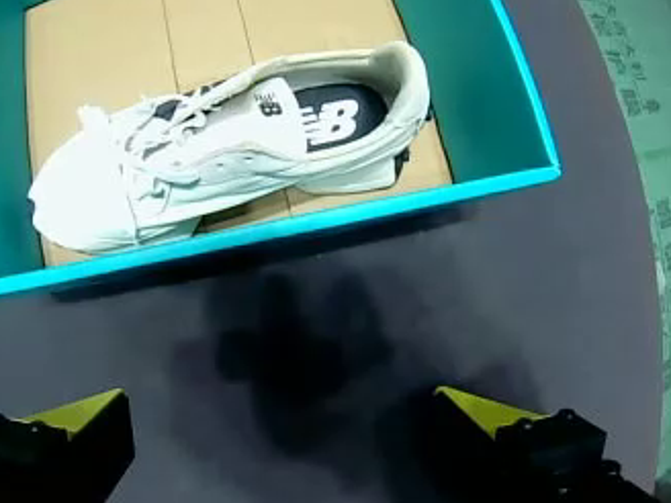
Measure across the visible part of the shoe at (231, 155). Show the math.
Physical size ≈ 7.5 cm
Edge pixels: (214, 83), (243, 203)
Size in pixels = √((243 − 214)² + (203 − 83)²) = 123 px
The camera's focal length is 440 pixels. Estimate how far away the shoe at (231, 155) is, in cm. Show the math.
Distance = focal length × physical size ÷ size in pixels = 440 × 7.5 ÷ 123 = 26.8 cm
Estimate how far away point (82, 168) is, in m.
0.266
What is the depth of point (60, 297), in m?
0.333
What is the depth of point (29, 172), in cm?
32.7
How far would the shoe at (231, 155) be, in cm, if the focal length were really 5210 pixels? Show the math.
Distance = focal length × physical size ÷ size in pixels = 5210 × 7.5 ÷ 123 = 317.7 cm
